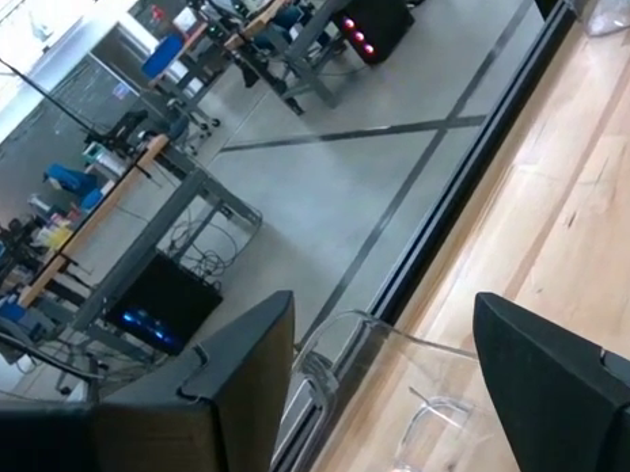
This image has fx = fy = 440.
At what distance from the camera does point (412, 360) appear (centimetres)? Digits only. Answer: 35.6
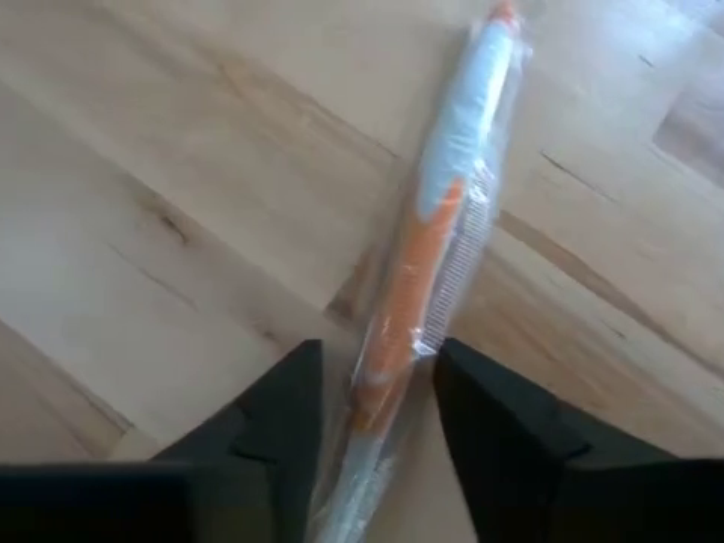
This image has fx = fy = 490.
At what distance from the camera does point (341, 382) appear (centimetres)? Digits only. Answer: 10.8
